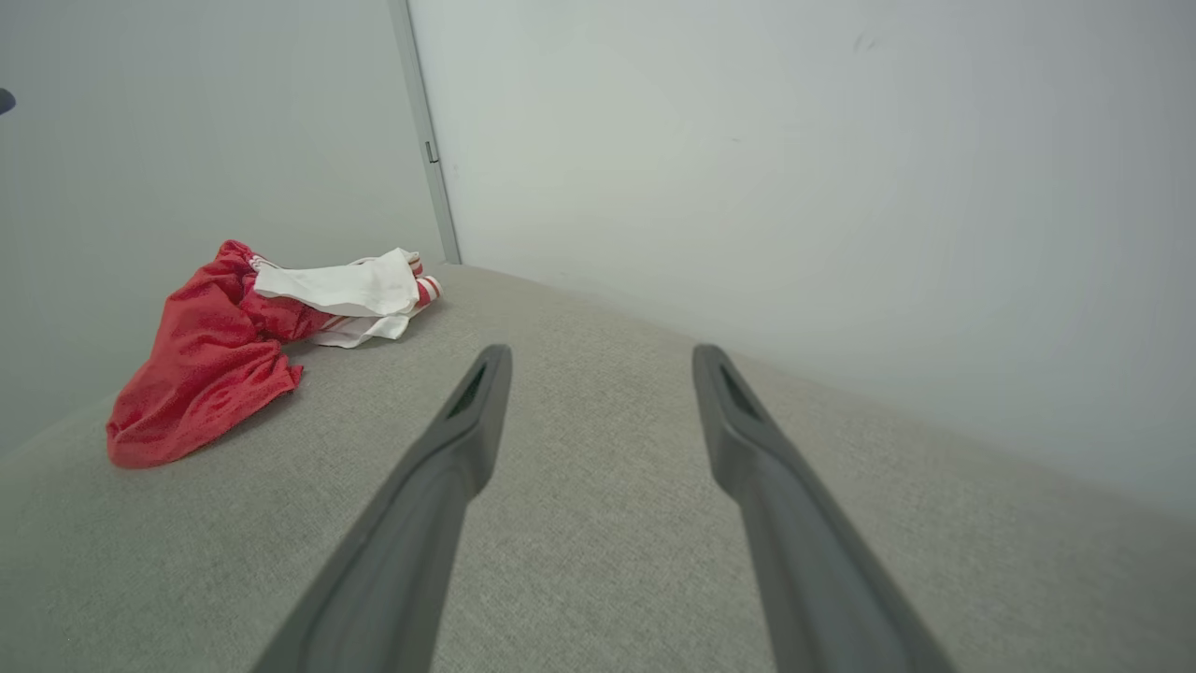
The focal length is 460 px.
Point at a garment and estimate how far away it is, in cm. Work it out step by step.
Position in the image: (213, 375)
Endpoints: (130, 466), (267, 298)
Span in the image = √((267 - 130)² + (466 - 298)²) = 217 px
Real span ≈ 15.5 cm
Depth = focal length · real span / span in the image = 460 · 15.5 / 217 = 32.9 cm
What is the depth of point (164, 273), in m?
0.56
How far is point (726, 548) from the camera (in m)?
0.24
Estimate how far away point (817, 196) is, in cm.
45.8
